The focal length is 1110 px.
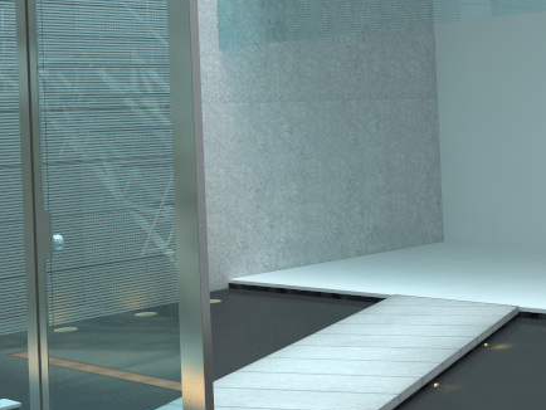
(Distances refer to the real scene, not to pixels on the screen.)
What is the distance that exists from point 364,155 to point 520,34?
1.55 m

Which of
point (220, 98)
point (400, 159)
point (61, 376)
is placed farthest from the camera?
point (400, 159)

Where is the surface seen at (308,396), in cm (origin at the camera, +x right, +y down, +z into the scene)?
(14, 72, 434)

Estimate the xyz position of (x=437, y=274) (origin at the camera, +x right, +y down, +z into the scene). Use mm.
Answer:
(1082, 463, 7368)

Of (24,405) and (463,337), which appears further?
(463,337)

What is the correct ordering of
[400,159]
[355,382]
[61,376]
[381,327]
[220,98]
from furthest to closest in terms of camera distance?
[400,159], [220,98], [381,327], [355,382], [61,376]

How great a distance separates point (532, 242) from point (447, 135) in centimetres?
119

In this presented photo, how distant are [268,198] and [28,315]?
177 inches

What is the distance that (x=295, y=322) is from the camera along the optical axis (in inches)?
248

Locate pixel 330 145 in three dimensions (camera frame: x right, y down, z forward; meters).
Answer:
(0.43, -0.45, 8.42)

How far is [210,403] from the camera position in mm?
2983

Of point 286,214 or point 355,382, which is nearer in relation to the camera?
point 355,382

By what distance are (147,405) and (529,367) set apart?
85.4 inches

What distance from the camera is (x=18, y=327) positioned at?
3674 millimetres

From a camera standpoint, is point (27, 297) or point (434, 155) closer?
point (27, 297)

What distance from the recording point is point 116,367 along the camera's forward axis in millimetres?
3275

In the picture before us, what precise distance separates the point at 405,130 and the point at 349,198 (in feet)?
2.76

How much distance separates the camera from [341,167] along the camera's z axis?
8.50 meters

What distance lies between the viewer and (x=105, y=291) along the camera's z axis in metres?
3.29

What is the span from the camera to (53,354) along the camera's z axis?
352 centimetres

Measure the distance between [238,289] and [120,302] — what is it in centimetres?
446

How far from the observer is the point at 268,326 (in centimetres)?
624

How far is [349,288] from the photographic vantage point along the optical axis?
23.0 feet
